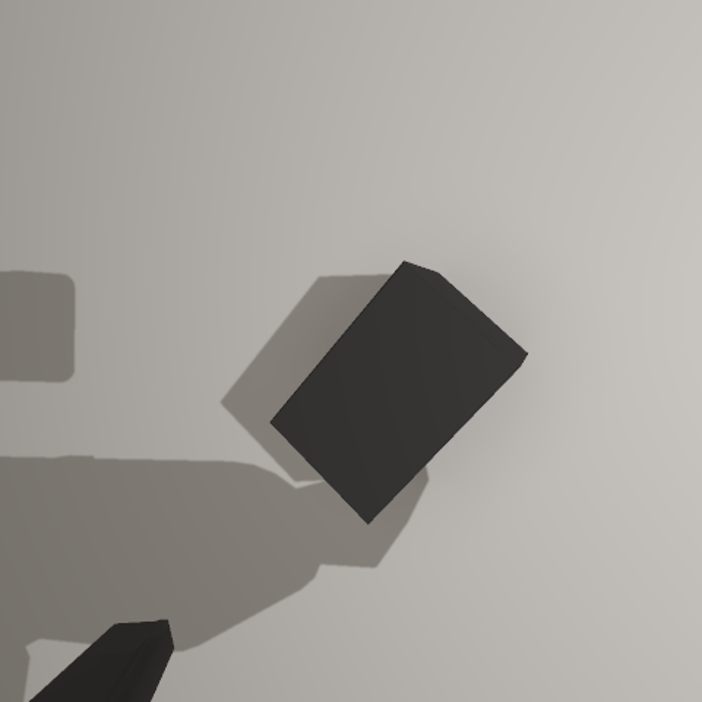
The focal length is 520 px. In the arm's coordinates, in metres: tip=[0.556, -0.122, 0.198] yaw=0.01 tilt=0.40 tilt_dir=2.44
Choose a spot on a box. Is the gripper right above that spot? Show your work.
Box: pixel (397, 388)
Where the gripper would land: (507, 454)
Error right in the image ~ -0.028 m
Error up in the image ~ 0.033 m
Image right, in the arm's axes = (cos(yaw), sin(yaw)) = (cos(0.01), sin(0.01)) = (1.000, 0.010)
Image up, in the arm's axes = (-sin(yaw), cos(yaw)) = (-0.010, 1.000)
Move = error right * image right + error up * image up = -0.028 * (1.000, 0.010) + 0.033 * (-0.010, 1.000) = (-0.028, 0.033) m
Goal = tip + move = (0.556, -0.122) + (-0.028, 0.033) = (0.528, -0.089) m
Length of the move = sqrt((-0.028)**2 + 0.033**2) = 0.043 m
Lined up (within 0.02 m)? 0.043 >= 0.02, so no
